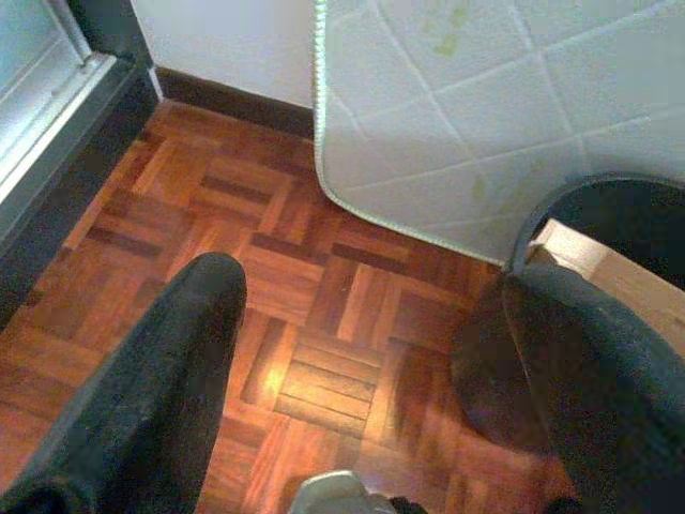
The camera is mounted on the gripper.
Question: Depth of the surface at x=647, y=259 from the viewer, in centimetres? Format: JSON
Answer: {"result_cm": 49}

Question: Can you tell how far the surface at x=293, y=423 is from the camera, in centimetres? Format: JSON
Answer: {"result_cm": 59}

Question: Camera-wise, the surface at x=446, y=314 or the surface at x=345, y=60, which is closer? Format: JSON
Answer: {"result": "surface at x=345, y=60"}

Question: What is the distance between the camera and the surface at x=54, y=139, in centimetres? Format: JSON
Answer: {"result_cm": 63}

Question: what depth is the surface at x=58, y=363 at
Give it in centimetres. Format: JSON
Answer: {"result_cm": 59}

